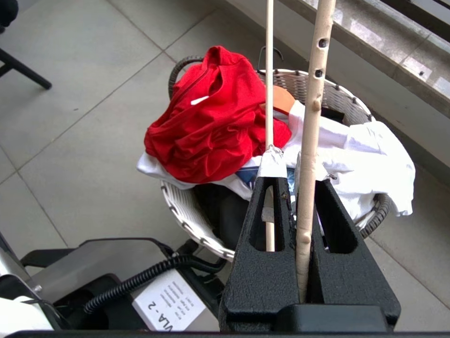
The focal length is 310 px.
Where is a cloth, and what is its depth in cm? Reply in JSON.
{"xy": [205, 137], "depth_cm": 43.5}
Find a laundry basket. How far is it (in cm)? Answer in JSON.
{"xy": [341, 101], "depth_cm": 54.1}
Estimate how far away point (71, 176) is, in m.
0.926
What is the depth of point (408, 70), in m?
0.589
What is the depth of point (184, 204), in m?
0.545
